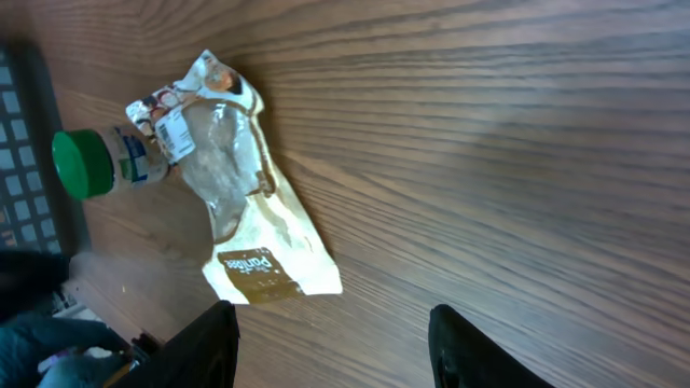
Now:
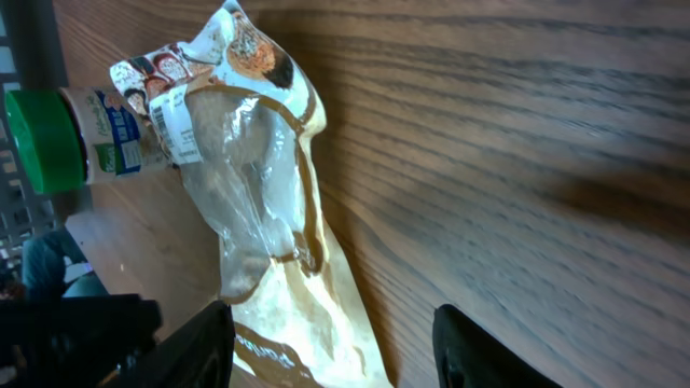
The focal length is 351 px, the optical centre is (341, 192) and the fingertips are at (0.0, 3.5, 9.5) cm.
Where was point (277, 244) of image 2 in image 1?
[248, 187]
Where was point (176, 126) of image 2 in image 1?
[175, 133]
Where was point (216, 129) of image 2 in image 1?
[203, 125]
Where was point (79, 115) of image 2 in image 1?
[106, 142]
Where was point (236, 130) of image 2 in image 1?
[215, 122]
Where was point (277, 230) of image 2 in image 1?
[246, 178]
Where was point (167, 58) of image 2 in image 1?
[166, 93]
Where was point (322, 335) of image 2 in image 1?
[283, 233]
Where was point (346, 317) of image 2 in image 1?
[295, 216]
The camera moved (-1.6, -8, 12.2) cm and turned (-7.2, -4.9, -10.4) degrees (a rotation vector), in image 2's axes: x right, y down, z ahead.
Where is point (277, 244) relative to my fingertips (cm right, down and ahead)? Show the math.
Same point in image 1: (248, 187)
Lens distortion: small
Without the rotation = (248, 187) rotated by (7.2, 4.9, 10.4) degrees = (285, 129)
Shift in y = 129 − 244 = -115 px
Pixels from centre = 129 − 192 = -63 px
Depth = (focal length × move down − pixels from centre × move ahead) / shift = (351 × (-8) − (-63) × 12.2) / (-115) = (-2808 − (-768.6)) / (-115) = -2039.4 / (-115) = 17.7 cm
Right of the camera = (x − centre x) × depth / focal length = (277 − 341) × 17.7 / 351 = -3.2 cm
Down from the camera = (y − centre y) × depth / focal length = (244 − 192) × 17.7 / 351 = 2.6 cm
From the fingertips = (right, down, depth) − fingertips = (-3.2, 2.6, 17.7) − (0.0, 3.5, 9.5) = (-3.2, -0.9, 8.2) cm
Between the fingers? no
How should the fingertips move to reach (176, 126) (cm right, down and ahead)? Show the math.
Same point in image 1: (175, 133)
Lens distortion: small
Without the rotation = (175, 133) rotated by (7.2, 4.9, 10.4) degrees = (222, 63)
Shift in y = 63 − 126 = -63 px
Pixels from centre = 63 − 192 = -129 px
Depth = (focal length × move down − pixels from centre × move ahead) / shift = (351 × (-8) − (-129) × 12.2) / (-63) = (-2808 − (-1573.8)) / (-63) = -1234.2 / (-63) = 19.6 cm
Right of the camera = (x − centre x) × depth / focal length = (176 − 341) × 19.6 / 351 = -9.2 cm
Down from the camera = (y − centre y) × depth / focal length = (126 − 192) × 19.6 / 351 = -3.7 cm
From the fingertips = (right, down, depth) − fingertips = (-9.2, -3.7, 19.6) − (0.0, 3.5, 9.5) = (-9.2, -7.2, 10.1) cm
Between the fingers? no
